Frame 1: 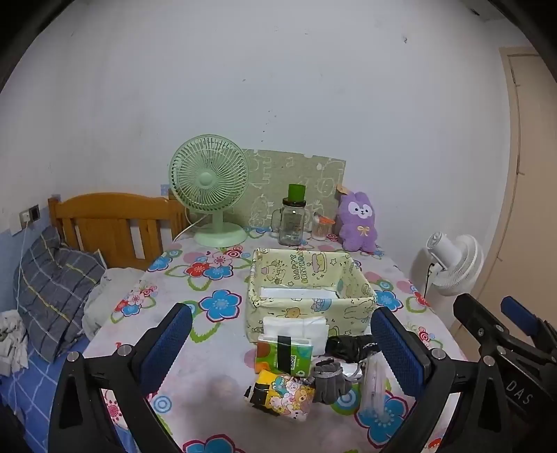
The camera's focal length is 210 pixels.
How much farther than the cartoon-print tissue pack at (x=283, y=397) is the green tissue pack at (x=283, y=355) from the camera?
Around 4.3 cm.
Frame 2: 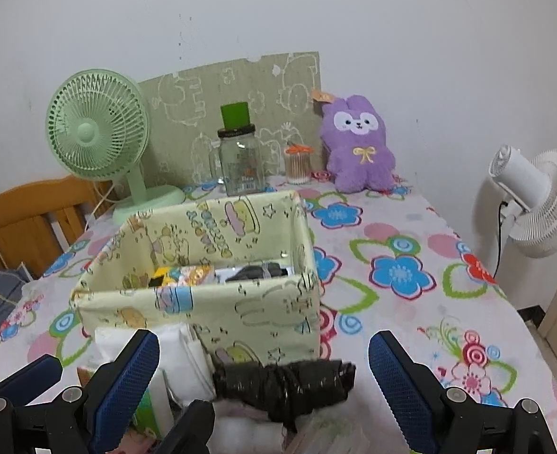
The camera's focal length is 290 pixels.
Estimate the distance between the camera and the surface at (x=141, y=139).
Around 45.8 cm.
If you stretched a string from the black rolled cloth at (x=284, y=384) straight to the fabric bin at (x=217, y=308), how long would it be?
Around 7.1 cm.
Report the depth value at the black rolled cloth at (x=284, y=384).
Around 18.1 cm.
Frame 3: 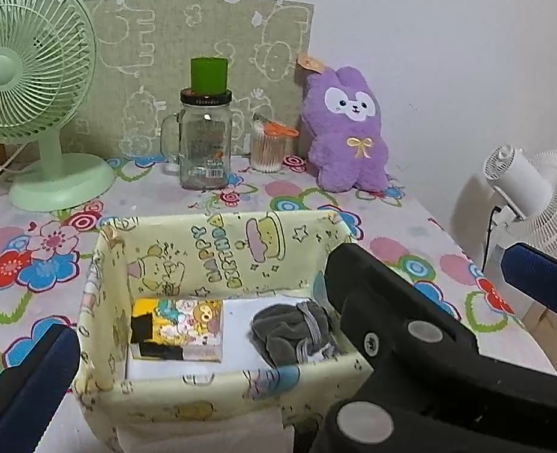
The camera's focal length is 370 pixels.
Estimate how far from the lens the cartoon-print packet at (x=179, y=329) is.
Around 27.0 cm.
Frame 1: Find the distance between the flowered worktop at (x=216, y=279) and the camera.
Around 47.3 cm.
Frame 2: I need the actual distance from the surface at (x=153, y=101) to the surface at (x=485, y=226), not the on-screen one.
Around 97.7 cm.
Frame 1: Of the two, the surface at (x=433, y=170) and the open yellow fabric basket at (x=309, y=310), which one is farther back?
The surface at (x=433, y=170).
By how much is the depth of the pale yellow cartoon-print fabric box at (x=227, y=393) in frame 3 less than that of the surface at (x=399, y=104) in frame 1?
43.8 cm.
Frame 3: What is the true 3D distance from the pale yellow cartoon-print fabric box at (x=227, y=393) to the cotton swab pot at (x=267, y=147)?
Around 46.7 cm.
